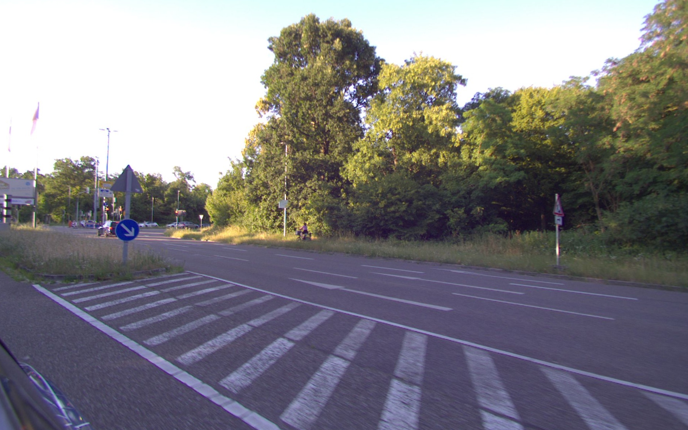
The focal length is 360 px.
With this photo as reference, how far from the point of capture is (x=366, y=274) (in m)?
12.3

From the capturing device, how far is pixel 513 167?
82.6ft

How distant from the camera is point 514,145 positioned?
25.5 m

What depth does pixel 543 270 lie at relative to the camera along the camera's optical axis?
1366 centimetres

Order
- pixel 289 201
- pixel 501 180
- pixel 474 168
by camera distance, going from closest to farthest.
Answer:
1. pixel 501 180
2. pixel 474 168
3. pixel 289 201

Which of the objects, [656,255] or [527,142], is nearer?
[656,255]

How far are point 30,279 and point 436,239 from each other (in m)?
24.8

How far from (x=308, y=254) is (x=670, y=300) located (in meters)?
16.2

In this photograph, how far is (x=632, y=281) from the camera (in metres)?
11.9

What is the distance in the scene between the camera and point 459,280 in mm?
11693

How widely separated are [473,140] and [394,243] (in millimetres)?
10498

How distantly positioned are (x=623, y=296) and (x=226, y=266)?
1196cm

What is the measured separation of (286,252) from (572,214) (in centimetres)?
2199

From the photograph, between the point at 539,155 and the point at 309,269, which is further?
the point at 539,155

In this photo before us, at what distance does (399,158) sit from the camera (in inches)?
1200

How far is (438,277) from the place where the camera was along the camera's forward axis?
12049 mm

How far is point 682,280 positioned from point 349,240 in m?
19.5

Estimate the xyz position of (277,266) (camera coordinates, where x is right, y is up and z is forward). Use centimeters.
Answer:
(-249, -187, 1352)

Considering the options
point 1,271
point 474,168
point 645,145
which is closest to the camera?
point 1,271

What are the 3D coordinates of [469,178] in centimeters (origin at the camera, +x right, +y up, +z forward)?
(1014, 288, 2937)

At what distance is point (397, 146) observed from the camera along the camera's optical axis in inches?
1234

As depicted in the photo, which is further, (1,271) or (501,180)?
(501,180)

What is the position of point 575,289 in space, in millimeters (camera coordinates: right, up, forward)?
(6641, -2083, 10498)
